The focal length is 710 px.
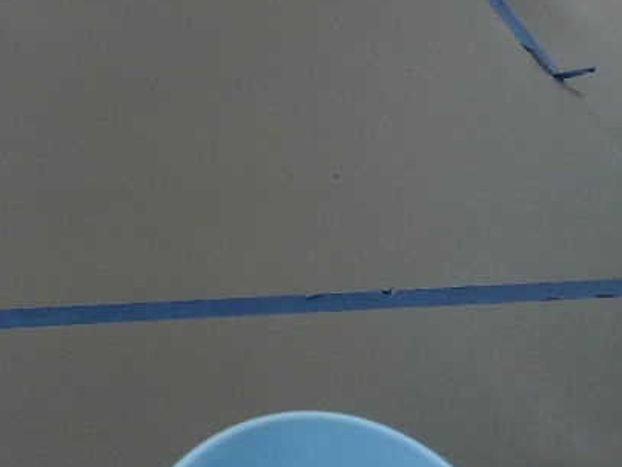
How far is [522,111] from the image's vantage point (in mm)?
401

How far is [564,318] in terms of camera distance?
28.6cm

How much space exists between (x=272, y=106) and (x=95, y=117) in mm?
93

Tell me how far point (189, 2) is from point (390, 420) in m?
0.335

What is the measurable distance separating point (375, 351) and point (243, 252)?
72 mm

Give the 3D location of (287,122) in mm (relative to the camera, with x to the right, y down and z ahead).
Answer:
(-12, -58, 377)

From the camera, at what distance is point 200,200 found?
1.061 ft

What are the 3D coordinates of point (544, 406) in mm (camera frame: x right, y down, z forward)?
(81, 61, 252)

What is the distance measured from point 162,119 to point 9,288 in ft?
0.435

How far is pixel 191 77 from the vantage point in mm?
404

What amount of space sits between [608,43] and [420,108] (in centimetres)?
15.3

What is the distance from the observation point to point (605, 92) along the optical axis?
1.384ft

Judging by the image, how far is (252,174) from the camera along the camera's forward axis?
0.341 meters

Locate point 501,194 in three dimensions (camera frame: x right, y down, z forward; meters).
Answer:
(0.088, -0.018, 0.344)

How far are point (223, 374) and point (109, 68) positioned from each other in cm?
22.7

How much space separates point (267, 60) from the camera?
42.4cm

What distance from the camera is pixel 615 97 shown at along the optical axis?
419 mm

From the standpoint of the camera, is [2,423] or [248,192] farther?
[248,192]

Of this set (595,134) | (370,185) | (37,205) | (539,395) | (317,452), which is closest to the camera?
(317,452)

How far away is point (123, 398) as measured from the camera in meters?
0.240

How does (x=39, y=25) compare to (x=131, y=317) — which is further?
(x=39, y=25)

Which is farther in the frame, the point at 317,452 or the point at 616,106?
the point at 616,106

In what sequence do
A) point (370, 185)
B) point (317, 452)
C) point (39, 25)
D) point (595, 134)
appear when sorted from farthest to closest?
1. point (39, 25)
2. point (595, 134)
3. point (370, 185)
4. point (317, 452)
